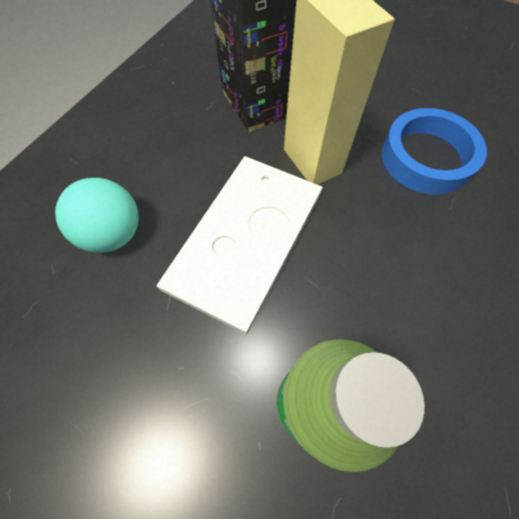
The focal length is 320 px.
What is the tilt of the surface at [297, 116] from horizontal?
90 deg
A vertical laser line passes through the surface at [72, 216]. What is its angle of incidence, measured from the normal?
35 deg
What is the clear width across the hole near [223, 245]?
23 millimetres
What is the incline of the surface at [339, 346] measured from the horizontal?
63 deg
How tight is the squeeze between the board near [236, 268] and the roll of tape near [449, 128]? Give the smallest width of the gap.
82 millimetres
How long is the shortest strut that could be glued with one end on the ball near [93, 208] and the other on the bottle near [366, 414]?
181 millimetres
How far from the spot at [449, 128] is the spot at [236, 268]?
287 millimetres
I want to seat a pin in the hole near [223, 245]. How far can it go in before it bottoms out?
6 millimetres
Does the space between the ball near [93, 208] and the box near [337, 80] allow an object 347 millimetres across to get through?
no
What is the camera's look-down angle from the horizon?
65 deg
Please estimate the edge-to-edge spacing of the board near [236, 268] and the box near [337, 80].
4 millimetres
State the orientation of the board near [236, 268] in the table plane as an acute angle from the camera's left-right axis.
63 deg
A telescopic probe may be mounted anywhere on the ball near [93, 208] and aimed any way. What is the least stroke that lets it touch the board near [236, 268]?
45 millimetres
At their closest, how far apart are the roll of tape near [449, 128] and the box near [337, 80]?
50 millimetres
